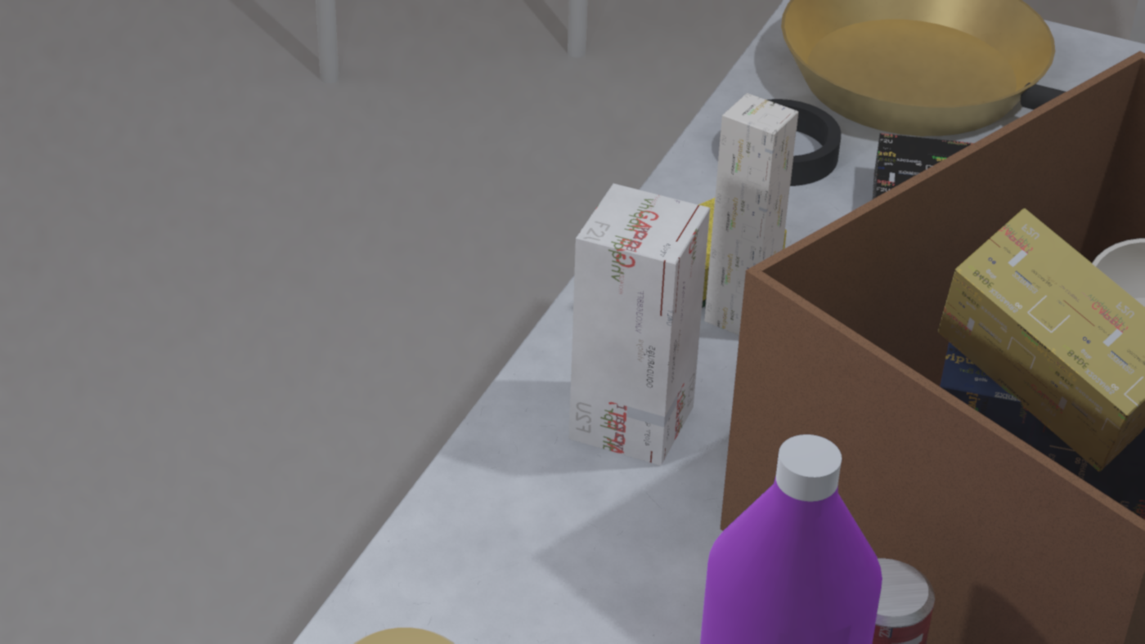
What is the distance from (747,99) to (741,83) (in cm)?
37.0

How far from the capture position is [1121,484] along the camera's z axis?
1287 millimetres

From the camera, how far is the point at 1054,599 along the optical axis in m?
1.166

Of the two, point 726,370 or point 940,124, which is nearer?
point 726,370

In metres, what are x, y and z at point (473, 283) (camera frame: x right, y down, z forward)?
(-0.130, -0.050, 2.713)

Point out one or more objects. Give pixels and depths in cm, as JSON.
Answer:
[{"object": "box", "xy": [748, 200], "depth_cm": 147.8}]

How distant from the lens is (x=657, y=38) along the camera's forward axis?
10.520 feet

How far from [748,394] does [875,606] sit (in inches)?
11.64

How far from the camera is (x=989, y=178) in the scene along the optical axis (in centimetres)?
139.5

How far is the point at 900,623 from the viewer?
3.785ft

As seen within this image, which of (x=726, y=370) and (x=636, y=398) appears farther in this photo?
(x=726, y=370)

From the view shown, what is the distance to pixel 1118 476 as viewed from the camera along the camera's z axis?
1.284m

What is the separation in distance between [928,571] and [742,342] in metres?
0.181

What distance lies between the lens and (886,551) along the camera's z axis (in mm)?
1265

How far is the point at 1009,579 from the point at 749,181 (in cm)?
39.5

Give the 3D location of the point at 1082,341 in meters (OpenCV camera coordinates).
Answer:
(0.296, 0.011, 1.200)

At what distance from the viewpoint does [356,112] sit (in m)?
3.023

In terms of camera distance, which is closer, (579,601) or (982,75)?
(579,601)
